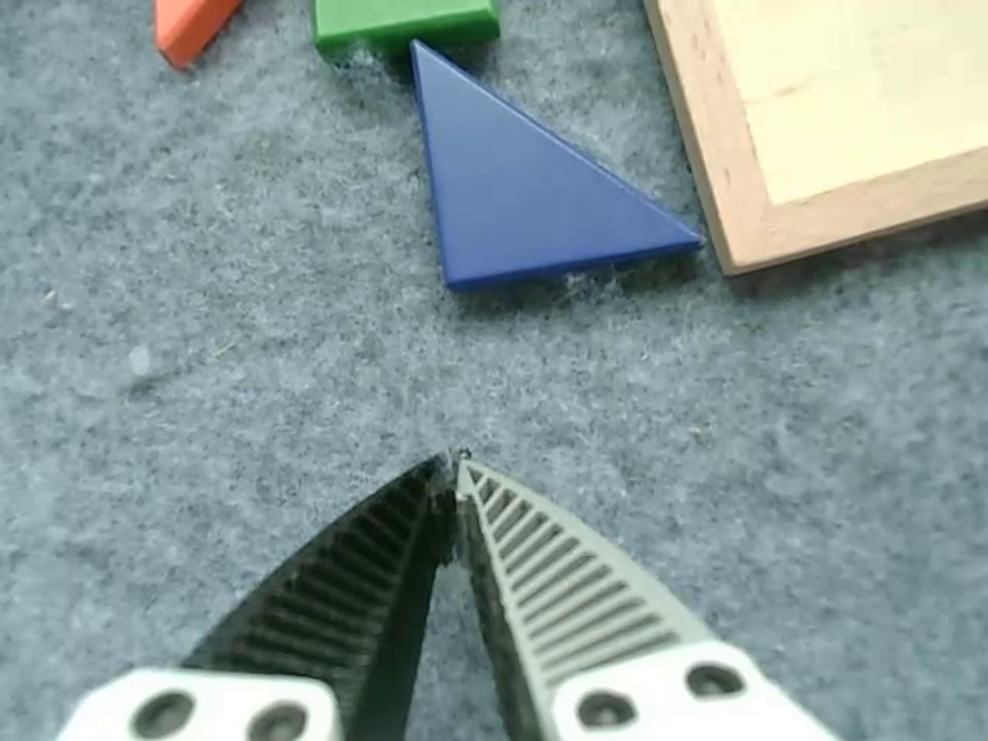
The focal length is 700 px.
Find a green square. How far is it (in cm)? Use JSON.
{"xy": [386, 23], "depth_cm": 13.0}
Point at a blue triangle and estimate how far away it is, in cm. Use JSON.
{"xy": [522, 204], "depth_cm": 12.6}
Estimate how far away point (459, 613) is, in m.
0.134
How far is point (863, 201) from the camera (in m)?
0.121
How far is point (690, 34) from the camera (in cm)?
12.7
